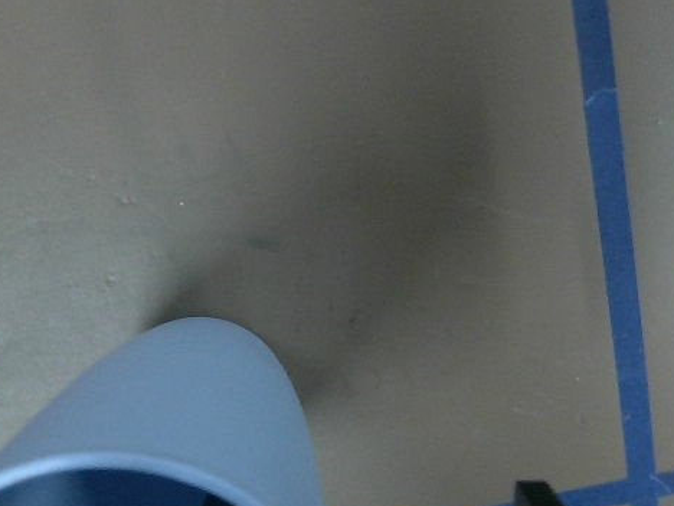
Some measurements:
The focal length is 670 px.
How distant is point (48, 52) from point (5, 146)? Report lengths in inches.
1.2in.

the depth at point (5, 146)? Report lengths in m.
0.196m.

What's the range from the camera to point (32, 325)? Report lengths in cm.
20.9cm.

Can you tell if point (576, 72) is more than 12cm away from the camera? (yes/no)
Yes.

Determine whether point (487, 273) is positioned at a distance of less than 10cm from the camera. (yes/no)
No.

